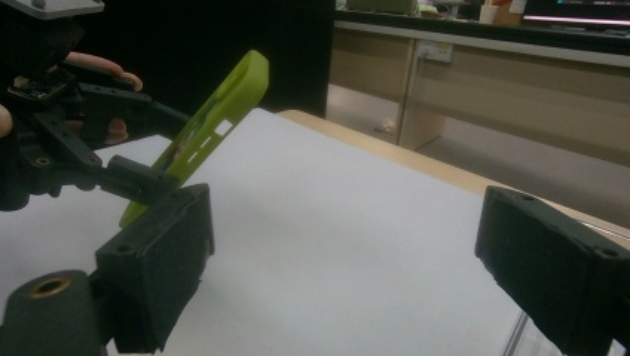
What's the depth of pixel <315, 97> in this frame, in centimetres? 155.3
what is distance of the white table near <335, 223> to the camera
(in centimetres)
Don't guess: give "N/A" if it isn't shown. 35.9
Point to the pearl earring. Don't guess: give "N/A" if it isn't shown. N/A
How far is pixel <568, 169> from me, looking through this camera, in centimetres? 188.8
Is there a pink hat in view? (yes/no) no
